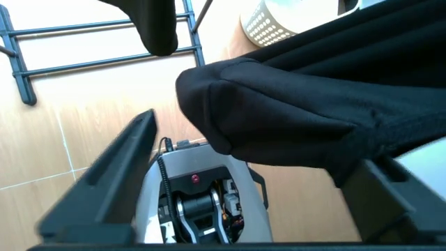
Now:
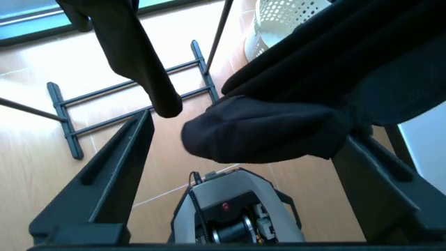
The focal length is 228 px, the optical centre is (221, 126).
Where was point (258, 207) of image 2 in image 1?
[228, 183]
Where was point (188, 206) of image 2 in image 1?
[155, 174]
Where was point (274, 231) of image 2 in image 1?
[240, 208]
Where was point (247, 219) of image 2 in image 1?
[214, 193]
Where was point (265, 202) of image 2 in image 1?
[237, 179]
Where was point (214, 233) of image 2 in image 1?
[179, 203]
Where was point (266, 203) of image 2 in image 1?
[237, 181]
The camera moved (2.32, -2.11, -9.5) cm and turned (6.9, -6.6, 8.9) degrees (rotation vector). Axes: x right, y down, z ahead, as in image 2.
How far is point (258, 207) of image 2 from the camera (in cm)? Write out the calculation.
Same point in image 1: (228, 183)
Lens distortion: small
Corrected for the turn = (228, 183) rotated by (-6.9, 6.6, -8.9) degrees = (267, 210)
Parallax in x = 267 - 258 = 9 px, too small to triangulate
Depth by eye: about 111.9 cm
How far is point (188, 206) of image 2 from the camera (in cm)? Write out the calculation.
Same point in image 1: (155, 174)
Lens distortion: small
Corrected for the turn = (155, 174) rotated by (-6.9, 6.6, -8.9) degrees = (191, 210)
Parallax in y = 210 - 206 = 4 px, too small to triangulate
Depth by eye: about 97.8 cm
